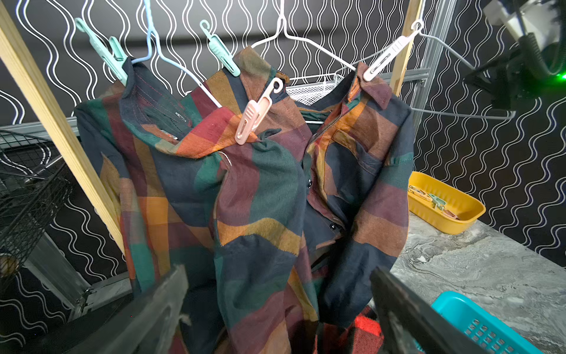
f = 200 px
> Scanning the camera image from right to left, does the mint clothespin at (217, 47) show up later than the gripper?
Yes
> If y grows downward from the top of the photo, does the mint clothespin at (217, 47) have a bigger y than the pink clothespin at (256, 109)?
No
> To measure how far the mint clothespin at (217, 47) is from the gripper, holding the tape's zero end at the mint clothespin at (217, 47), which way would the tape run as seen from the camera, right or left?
Right
